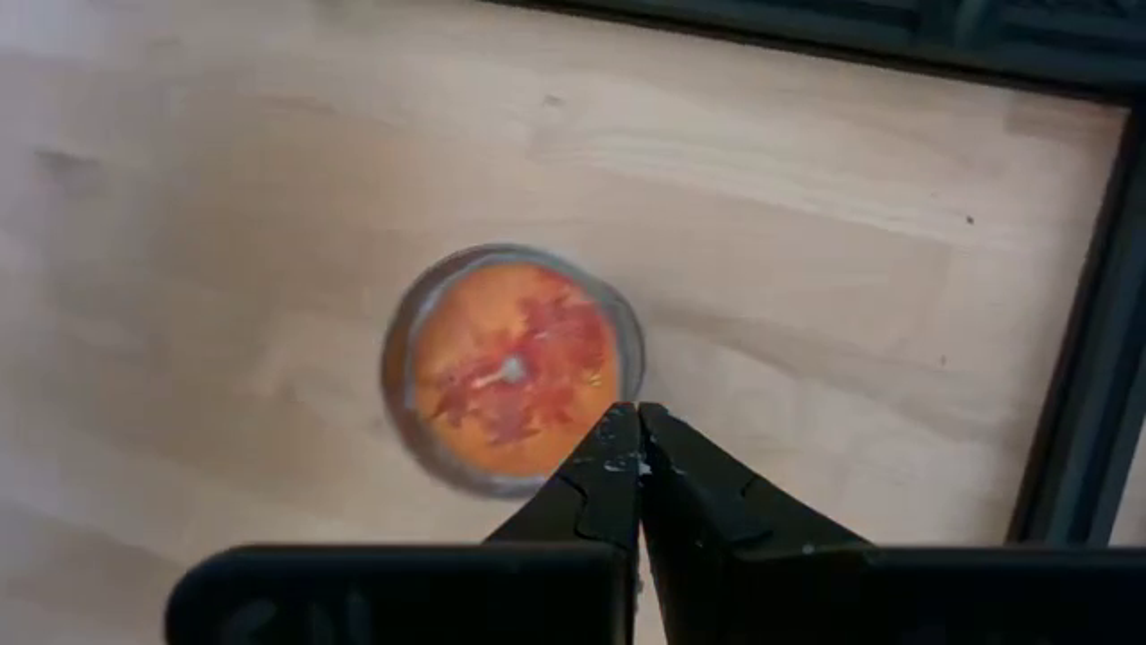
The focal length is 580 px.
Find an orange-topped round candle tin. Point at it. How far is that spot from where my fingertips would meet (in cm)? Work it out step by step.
Where the fingertips would meet: pixel (632, 425), depth ≈ 10.9 cm
Orange-topped round candle tin: pixel (514, 352), depth ≈ 18.3 cm
Ahead = object depth - fingertip depth = 18.3 - 10.9 = 7.4 cm
Right of the fingertips ≈ -3.0 cm
Down from the fingertips ≈ -1.1 cm
Total distance = √(ahead² + right² + down²) = √(7.4² + (-3.0)² + (-1.1)²) = 8.1 cm
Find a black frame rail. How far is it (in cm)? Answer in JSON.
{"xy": [1041, 45], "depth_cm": 21.1}
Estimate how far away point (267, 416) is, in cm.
28.2
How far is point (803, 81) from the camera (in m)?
0.238
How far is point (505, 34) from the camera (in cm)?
26.1
